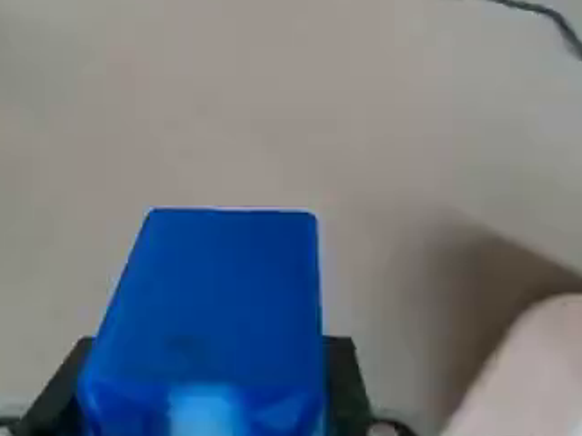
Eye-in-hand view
> Am I right that the blue toy @ [206, 350] is closer to the camera than pixel [386, 400], or not?
Yes
> Is pixel [478, 109] at less than 70 centimeters from the camera?
Yes
> Give the depth of pixel [415, 235] relative to the camera. Round it.
47 centimeters
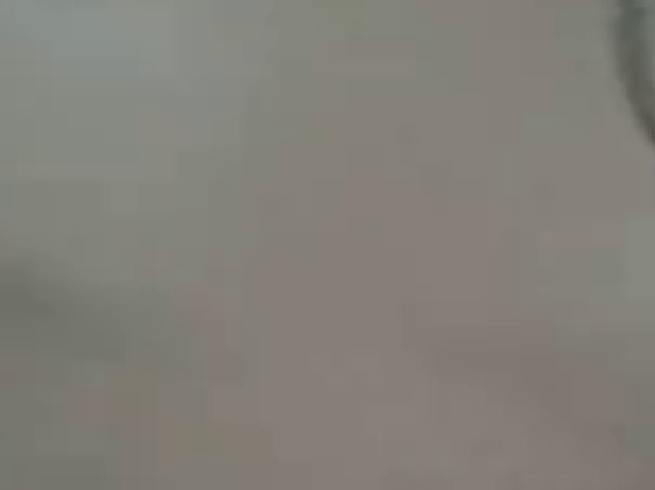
> Is pixel [191, 157] at less than 86 centimeters from the camera?
Yes
> Give the depth of pixel [534, 272] relative to the camera. Round it.
36 centimeters
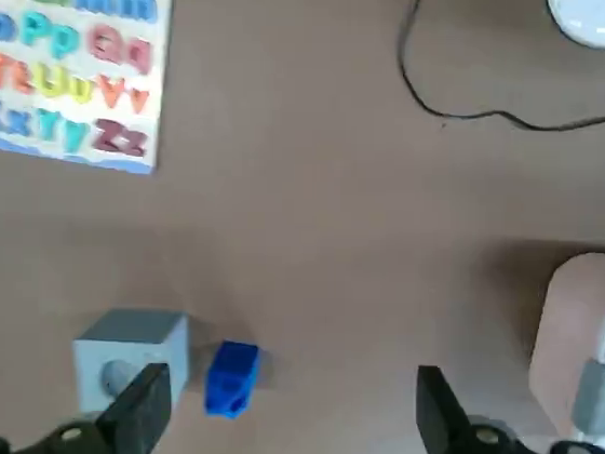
> Is pixel [135, 421] at less than 6 centimeters from the camera?
No
> Give the depth of the blue toy @ [230, 377] relative to the camera. Round it.
44 centimeters
